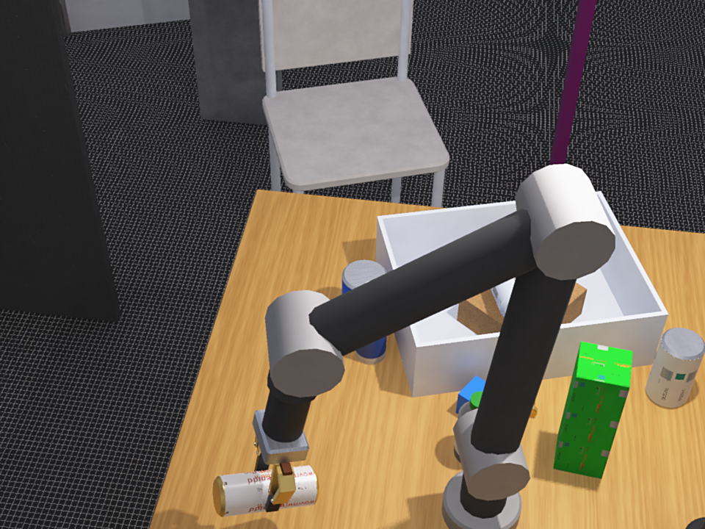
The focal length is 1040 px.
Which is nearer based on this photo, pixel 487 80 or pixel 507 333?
pixel 507 333

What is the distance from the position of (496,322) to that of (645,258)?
1.221ft

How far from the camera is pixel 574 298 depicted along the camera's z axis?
1709 millimetres

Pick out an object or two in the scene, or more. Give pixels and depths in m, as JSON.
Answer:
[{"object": "can", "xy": [675, 367], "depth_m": 1.561}]

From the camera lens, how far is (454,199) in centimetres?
331.0

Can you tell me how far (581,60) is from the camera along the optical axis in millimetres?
2998

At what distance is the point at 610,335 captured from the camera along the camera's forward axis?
1619 millimetres

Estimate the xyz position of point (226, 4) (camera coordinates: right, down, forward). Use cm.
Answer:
(-39.6, -81.9, 326.9)

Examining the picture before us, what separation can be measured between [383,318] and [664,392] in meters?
0.655

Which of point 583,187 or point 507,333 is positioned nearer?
point 583,187

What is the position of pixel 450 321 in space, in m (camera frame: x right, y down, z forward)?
(0.165, 0.096, 1.752)

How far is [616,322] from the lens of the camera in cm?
160.1

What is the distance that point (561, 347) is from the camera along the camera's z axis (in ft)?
5.310

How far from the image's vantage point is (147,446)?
2607 mm

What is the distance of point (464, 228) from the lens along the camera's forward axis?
1.812m

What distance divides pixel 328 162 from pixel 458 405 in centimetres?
122.1

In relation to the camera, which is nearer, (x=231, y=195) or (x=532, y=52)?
(x=231, y=195)

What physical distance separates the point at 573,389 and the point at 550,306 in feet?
0.989
